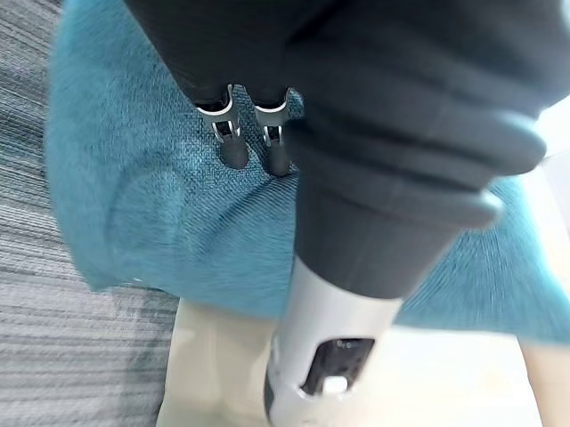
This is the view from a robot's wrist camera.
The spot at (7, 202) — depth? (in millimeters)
approx. 457 mm
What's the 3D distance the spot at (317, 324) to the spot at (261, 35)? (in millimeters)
approx. 65 mm
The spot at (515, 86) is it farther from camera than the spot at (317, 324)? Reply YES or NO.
NO
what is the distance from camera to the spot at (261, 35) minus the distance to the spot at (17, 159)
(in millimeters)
approx. -413 mm
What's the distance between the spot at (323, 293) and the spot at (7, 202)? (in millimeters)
approx. 619 mm
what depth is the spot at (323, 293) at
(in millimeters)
approx. 65 mm
